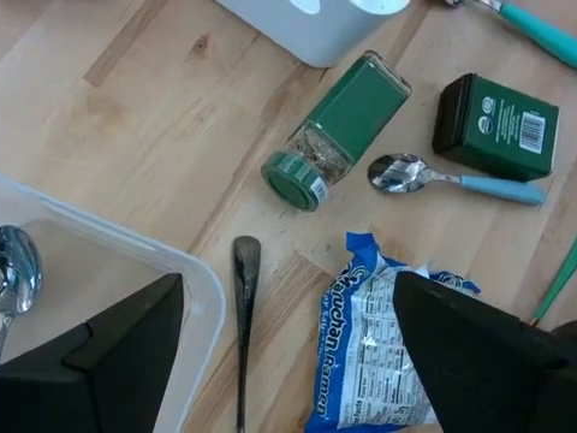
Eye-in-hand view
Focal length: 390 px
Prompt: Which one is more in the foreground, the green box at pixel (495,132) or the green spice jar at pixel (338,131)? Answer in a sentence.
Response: Of the two, the green box at pixel (495,132) and the green spice jar at pixel (338,131), the one nearest the camera is the green spice jar.

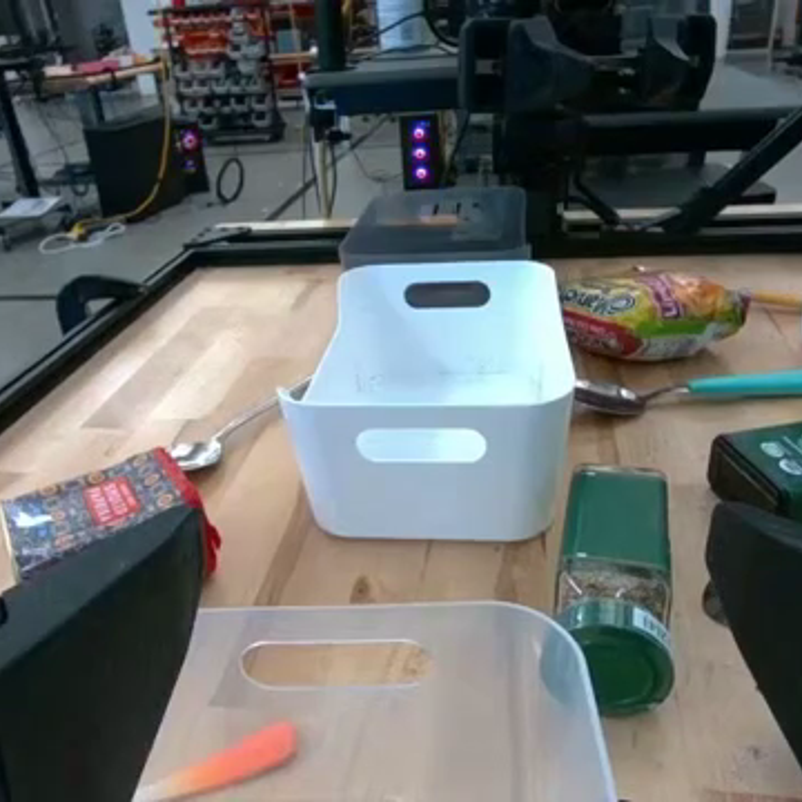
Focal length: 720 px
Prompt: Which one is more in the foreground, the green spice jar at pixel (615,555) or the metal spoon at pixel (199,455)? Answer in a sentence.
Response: Of the two, the green spice jar at pixel (615,555) and the metal spoon at pixel (199,455), the one nearest the camera is the green spice jar.

